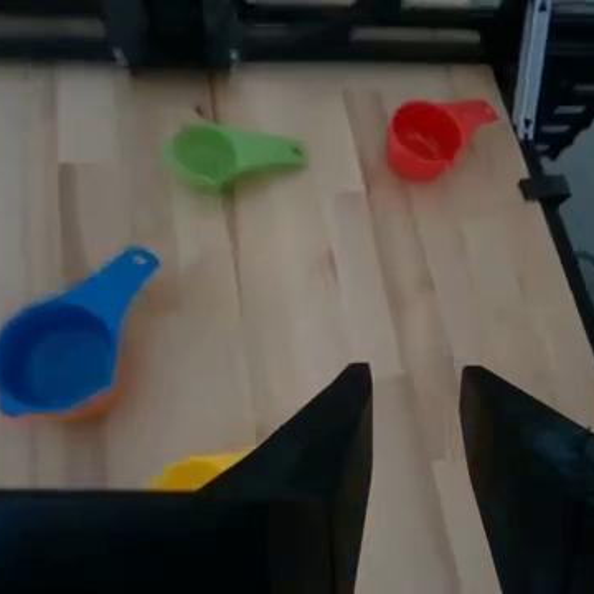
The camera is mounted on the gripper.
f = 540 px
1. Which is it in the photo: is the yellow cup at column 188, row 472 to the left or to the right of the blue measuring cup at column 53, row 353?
right
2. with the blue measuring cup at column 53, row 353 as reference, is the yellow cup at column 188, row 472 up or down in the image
down
